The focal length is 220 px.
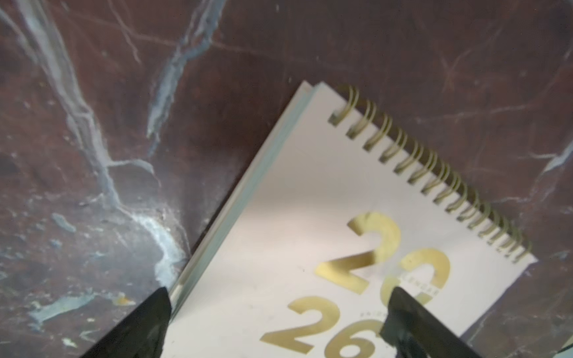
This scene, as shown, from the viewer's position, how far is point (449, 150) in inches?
4.09

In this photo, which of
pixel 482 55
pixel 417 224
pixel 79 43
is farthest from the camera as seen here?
pixel 417 224

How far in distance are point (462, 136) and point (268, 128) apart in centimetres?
8.7

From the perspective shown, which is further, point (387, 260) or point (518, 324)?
point (518, 324)

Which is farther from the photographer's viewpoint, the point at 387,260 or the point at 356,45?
the point at 387,260

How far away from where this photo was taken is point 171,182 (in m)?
0.091

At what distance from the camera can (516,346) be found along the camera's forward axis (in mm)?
190

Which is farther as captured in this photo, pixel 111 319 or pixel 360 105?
pixel 111 319

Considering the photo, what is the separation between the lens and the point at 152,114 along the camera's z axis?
0.259 feet

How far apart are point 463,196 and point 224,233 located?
0.380ft

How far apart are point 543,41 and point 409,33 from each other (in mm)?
57

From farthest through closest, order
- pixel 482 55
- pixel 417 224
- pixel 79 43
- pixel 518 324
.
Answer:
pixel 518 324, pixel 417 224, pixel 482 55, pixel 79 43

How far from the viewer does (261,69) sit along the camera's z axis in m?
0.078

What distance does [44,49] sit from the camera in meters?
0.066

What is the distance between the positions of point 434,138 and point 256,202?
0.271 ft

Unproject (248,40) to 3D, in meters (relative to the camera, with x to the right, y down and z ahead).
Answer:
(-0.013, -0.044, 0.074)

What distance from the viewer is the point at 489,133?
0.103 metres

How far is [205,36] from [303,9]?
3.4 centimetres

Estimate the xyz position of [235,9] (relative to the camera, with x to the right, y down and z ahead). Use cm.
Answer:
(-1.6, -5.1, 7.0)

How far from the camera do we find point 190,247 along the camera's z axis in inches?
4.14

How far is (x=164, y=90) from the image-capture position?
0.076 metres

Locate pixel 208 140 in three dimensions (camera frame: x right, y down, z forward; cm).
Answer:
(-3.1, -1.4, 8.6)
